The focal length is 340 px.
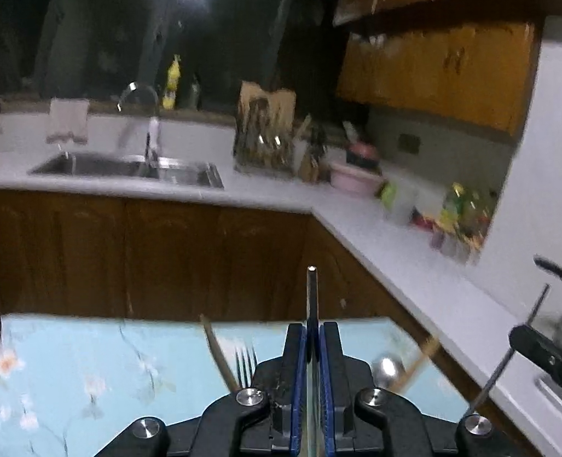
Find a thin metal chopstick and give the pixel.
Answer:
(312,293)

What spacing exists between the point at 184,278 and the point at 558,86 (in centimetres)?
145.0

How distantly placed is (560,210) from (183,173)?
1.398 m

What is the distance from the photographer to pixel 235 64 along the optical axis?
168.9 cm

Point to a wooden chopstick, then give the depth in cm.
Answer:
(217, 351), 26.6 cm

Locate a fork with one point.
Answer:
(245, 361)

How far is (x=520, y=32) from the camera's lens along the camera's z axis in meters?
0.686

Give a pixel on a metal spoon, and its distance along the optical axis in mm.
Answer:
(388,369), 320 mm

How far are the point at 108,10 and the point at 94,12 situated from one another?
0.260 ft

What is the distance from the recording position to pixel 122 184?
112.9 centimetres

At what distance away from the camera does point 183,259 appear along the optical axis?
4.178ft

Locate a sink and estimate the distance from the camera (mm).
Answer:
(129, 164), 1419 mm

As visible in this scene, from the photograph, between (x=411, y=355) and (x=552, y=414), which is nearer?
(x=552, y=414)

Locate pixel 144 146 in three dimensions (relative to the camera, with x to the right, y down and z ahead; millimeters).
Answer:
(-687, -412, 1572)

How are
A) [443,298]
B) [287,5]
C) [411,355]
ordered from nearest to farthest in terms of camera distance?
[411,355] < [443,298] < [287,5]

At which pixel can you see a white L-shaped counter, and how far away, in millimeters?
[408,244], 1110 millimeters

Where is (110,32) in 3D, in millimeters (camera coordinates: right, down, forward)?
(-944, -1072, 1443)

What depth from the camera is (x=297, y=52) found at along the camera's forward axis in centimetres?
175.4

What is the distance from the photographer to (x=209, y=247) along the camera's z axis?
128.7 cm

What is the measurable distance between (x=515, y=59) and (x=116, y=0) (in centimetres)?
188.3

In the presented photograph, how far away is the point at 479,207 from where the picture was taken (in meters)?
1.127

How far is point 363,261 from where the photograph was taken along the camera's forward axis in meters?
0.942

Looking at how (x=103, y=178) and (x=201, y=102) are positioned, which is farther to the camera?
(x=201, y=102)
